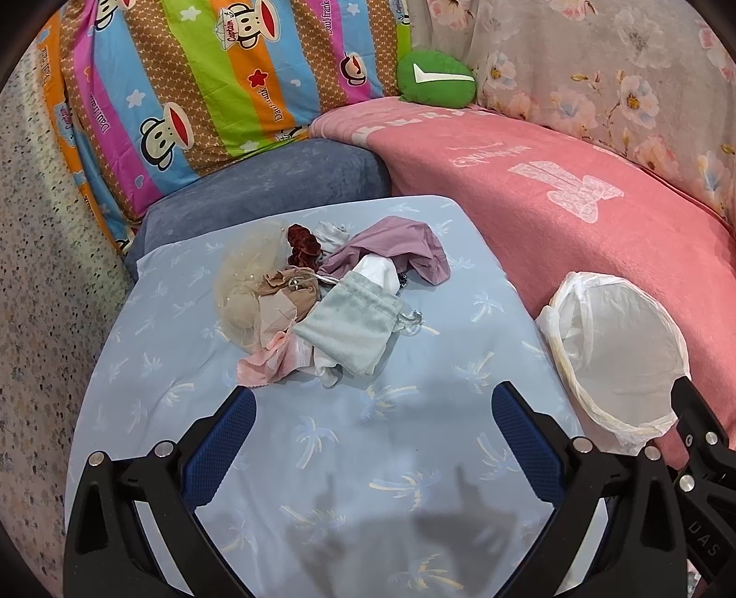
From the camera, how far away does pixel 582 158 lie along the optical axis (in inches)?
22.36

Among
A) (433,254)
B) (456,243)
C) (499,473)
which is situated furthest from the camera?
(456,243)

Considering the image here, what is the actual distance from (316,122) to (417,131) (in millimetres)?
470

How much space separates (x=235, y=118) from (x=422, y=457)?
1050 millimetres

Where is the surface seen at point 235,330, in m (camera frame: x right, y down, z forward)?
(-0.158, 0.037, 0.319)

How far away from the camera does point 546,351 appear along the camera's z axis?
0.273 meters

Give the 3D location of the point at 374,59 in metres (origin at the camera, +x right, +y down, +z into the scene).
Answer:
(0.021, -0.996, 0.894)

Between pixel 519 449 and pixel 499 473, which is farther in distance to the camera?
pixel 499 473

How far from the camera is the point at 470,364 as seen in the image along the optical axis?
27.6 cm

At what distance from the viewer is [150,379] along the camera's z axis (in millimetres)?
298

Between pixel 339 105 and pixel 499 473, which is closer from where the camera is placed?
pixel 499 473

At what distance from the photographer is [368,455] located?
22.6 cm

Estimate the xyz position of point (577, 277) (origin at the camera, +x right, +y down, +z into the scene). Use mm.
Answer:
(281, -30, 313)

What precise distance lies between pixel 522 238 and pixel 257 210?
1.968 ft

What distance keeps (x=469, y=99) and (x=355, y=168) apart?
2.430 ft

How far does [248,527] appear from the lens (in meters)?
0.178

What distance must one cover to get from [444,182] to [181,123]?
83.1 cm

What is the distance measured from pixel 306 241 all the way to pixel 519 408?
12.99 inches

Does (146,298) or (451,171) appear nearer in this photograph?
(146,298)

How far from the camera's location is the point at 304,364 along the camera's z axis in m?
0.272

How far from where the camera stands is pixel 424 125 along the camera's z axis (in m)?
0.765

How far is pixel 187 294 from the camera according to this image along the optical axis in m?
0.412

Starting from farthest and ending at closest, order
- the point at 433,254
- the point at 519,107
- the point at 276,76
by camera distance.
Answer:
the point at 519,107
the point at 276,76
the point at 433,254
